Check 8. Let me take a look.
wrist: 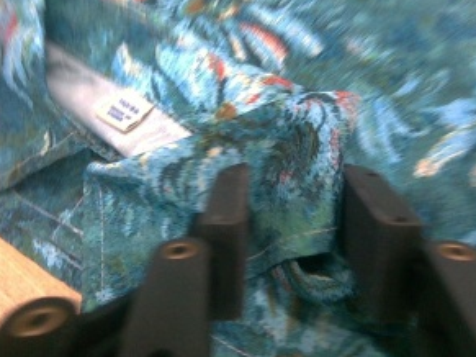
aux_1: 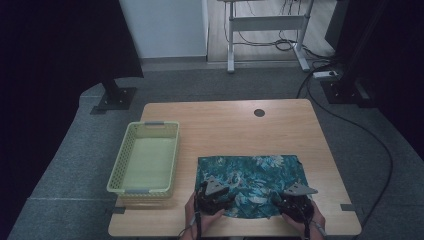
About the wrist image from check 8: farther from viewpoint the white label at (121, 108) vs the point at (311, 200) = white label at (121, 108)
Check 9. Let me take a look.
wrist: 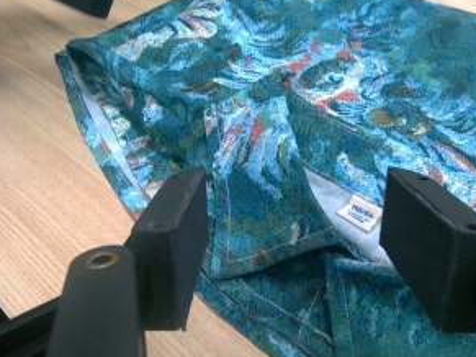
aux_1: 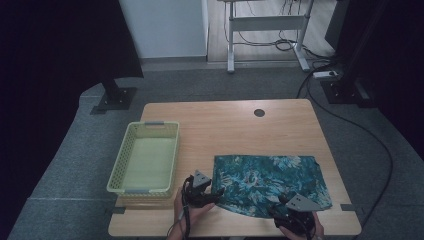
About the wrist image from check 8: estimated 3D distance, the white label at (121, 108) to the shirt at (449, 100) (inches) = 4.9
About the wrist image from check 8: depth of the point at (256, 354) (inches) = 4.0
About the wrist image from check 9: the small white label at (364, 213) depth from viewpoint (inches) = 5.5
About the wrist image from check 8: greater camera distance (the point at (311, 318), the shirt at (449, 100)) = shirt at (449, 100)
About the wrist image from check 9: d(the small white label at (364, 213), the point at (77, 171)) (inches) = 5.4
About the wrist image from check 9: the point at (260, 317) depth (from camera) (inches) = 5.1
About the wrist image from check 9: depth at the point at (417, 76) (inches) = 7.6
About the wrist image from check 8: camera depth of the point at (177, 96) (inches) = 5.4
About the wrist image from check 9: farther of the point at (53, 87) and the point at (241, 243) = point at (53, 87)
